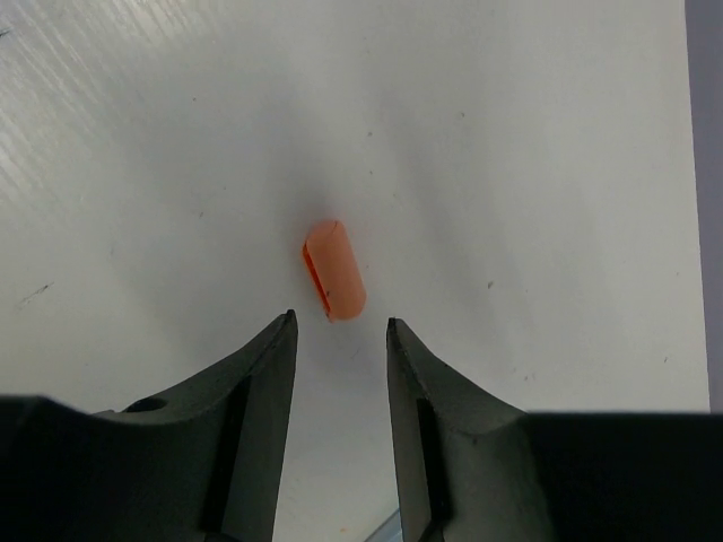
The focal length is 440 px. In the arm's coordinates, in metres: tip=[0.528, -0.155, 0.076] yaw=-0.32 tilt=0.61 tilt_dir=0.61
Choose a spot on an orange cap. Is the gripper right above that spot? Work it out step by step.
Orange cap: at (328, 253)
Where the gripper would land: (298, 266)
Offset right in the image ≈ 0.008 m
Offset up in the image ≈ 0.012 m
Image right, in the arm's axes = (cos(yaw), sin(yaw)) = (cos(-0.32), sin(-0.32)) = (0.949, -0.315)
Image up, in the arm's axes = (-sin(yaw), cos(yaw)) = (0.315, 0.949)
Move = offset right × image right + offset up × image up = 0.008 × (0.949, -0.315) + 0.012 × (0.315, 0.949) = (0.011, 0.009) m
Goal = tip + move = (0.528, -0.155) + (0.011, 0.009) = (0.539, -0.146) m
Length of the move = √(0.011² + 0.009²) = 0.014 m
Lined up (within 0.02 m)? 0.014 < 0.02, so yes
